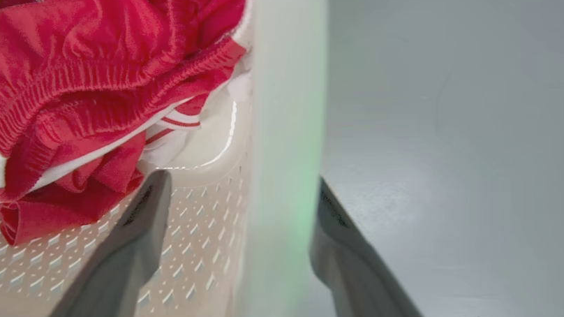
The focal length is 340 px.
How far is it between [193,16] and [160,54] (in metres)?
0.027

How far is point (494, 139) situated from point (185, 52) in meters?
0.204

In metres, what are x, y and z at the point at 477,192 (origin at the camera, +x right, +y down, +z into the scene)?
(0.134, 0.023, 0.263)

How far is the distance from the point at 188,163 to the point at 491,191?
211 millimetres

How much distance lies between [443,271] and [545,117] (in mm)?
132

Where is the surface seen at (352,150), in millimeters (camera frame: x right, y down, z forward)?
(49, -6, 255)

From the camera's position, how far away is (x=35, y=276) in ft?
0.586

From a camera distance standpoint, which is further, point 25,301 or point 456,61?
point 456,61

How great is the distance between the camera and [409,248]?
0.943ft

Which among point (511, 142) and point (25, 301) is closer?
point (25, 301)

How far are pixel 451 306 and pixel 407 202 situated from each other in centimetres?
10.8

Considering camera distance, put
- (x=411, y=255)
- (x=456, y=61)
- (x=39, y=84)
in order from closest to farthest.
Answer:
(x=39, y=84), (x=456, y=61), (x=411, y=255)

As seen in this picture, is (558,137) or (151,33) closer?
(151,33)

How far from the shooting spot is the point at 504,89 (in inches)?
9.14

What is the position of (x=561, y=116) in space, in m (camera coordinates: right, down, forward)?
(0.171, -0.026, 0.237)

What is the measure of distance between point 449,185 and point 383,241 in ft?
0.209

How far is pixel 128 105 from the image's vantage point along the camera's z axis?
173 millimetres

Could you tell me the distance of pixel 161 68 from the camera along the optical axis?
0.562ft

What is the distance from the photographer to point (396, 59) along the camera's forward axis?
227 mm

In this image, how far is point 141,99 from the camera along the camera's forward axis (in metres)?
0.172

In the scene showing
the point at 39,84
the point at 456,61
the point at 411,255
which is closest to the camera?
the point at 39,84

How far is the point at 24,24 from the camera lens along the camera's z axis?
5.99 inches

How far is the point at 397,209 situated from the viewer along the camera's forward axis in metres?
0.273
